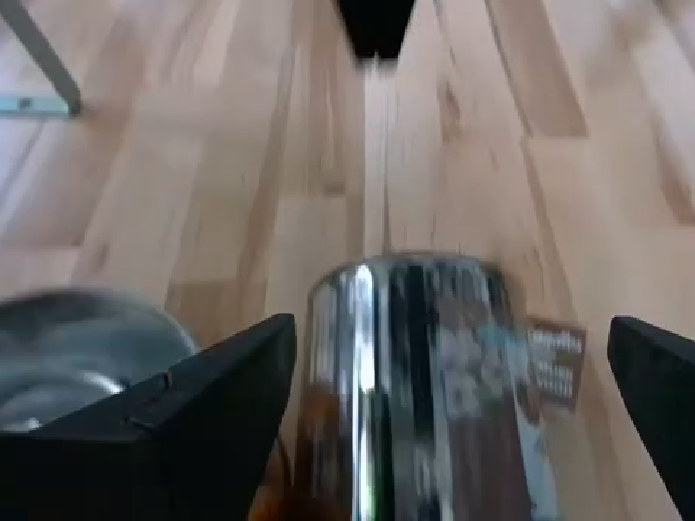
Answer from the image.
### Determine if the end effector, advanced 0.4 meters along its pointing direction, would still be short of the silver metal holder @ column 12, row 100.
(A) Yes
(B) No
B

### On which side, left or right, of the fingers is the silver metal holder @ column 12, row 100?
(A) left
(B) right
A

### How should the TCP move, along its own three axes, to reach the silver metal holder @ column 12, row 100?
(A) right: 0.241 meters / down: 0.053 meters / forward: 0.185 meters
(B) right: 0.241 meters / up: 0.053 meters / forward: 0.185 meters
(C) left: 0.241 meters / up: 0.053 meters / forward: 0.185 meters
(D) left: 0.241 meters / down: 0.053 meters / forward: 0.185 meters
C

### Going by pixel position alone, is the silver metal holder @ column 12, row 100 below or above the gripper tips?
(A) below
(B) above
B

